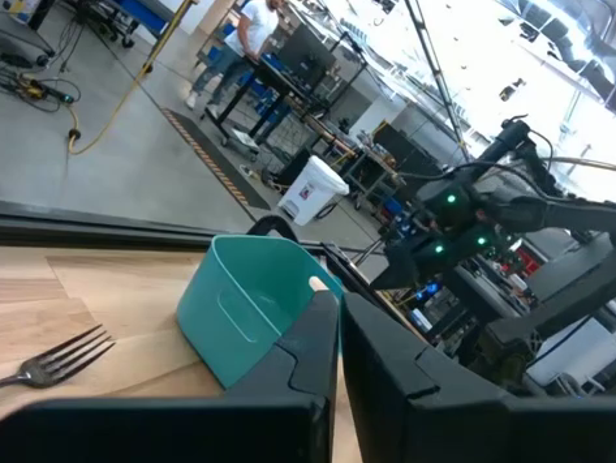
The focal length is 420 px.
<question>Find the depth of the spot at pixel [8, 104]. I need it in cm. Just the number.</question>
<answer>224.4</answer>
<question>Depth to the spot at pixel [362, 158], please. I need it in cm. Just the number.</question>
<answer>486.2</answer>
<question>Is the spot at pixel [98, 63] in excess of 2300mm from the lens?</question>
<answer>Yes.</answer>
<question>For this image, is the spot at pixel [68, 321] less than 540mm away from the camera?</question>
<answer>Yes.</answer>
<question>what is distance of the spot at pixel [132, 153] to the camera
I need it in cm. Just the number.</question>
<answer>288.4</answer>
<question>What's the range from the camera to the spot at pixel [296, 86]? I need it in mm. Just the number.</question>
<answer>4201</answer>
